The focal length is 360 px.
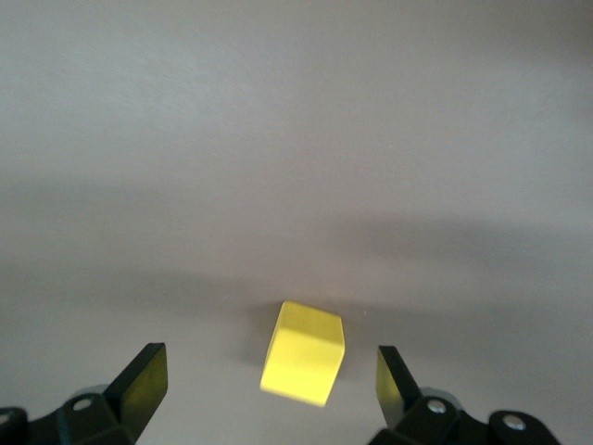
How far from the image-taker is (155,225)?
287 millimetres

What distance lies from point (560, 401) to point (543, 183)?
0.603ft

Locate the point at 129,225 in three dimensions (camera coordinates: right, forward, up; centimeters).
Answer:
(-13.7, 28.9, -0.1)

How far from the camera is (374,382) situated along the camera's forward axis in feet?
0.99

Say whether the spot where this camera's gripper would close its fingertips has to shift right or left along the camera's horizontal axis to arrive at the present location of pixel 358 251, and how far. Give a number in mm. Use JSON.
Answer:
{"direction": "right", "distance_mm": 57}

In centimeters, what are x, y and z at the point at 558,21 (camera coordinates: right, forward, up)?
(17.3, 23.8, 13.5)

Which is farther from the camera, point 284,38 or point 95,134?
point 95,134

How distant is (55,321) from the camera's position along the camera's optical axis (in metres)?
0.31

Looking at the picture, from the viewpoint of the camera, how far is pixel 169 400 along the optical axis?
320 millimetres

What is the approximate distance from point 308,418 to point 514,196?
0.820 ft

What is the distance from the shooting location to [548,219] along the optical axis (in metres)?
0.27

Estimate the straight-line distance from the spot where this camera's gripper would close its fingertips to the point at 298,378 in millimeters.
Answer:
103

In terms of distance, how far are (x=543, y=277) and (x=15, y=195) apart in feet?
1.40

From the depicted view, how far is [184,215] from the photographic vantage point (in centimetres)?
28.4

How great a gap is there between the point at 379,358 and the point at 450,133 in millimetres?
183

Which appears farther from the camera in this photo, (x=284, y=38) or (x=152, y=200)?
(x=152, y=200)

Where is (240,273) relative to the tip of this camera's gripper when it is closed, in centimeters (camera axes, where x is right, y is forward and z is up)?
(-3.7, 12.7, 1.9)

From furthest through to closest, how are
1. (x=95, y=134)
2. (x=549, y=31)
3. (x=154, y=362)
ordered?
(x=95, y=134) > (x=549, y=31) > (x=154, y=362)

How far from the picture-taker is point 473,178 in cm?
26.3

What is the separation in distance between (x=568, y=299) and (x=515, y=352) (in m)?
0.06

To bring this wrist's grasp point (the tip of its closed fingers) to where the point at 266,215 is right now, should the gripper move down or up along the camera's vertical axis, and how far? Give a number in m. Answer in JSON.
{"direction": "up", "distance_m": 0.066}

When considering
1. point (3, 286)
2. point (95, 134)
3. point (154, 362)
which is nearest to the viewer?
point (154, 362)

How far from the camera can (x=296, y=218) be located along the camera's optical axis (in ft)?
0.91

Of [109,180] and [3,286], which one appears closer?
[109,180]

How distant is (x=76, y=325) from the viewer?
31.1 centimetres

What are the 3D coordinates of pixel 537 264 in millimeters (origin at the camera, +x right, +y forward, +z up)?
(183, 272, -31)

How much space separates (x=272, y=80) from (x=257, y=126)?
0.04 meters
